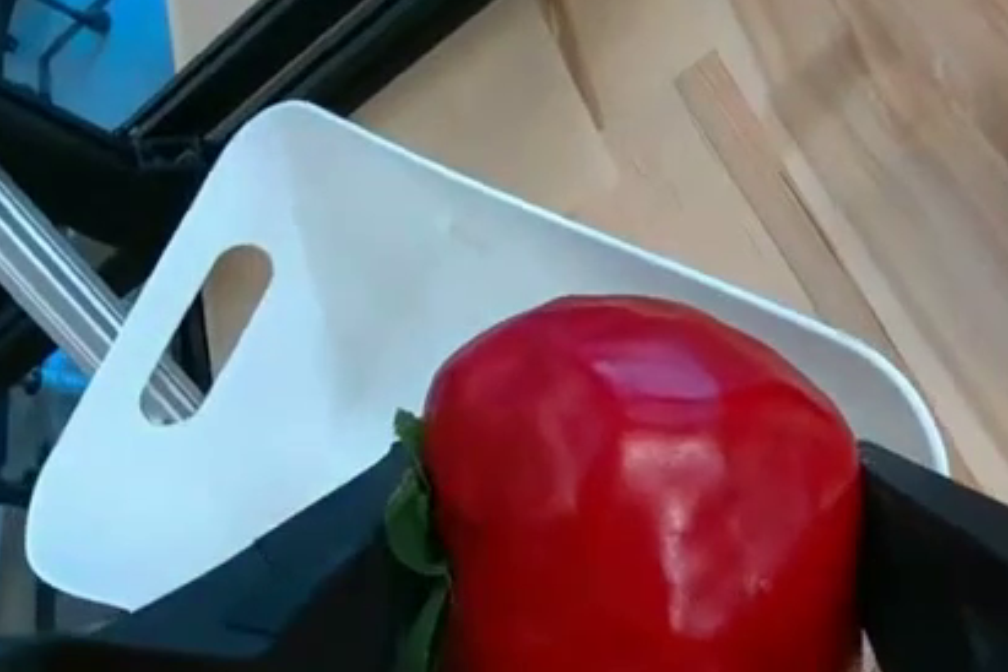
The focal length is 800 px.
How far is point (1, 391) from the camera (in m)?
0.39
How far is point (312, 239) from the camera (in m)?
0.22
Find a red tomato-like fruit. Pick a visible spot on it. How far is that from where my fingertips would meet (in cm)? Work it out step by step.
Where the fingertips would meet: at (654, 473), depth ≈ 10.9 cm
Red tomato-like fruit: at (641, 450), depth ≈ 8.0 cm
Forward = object depth - fingertip depth = 8.0 - 10.9 = -2.9 cm
Right of the fingertips ≈ -0.4 cm
Down from the fingertips ≈ -0.7 cm
Distance = sqrt(forward^2 + right^2 + down^2) = sqrt((-2.9)^2 + (-0.4)^2 + (-0.7)^2) = 3.0 cm
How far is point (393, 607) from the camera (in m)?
0.08
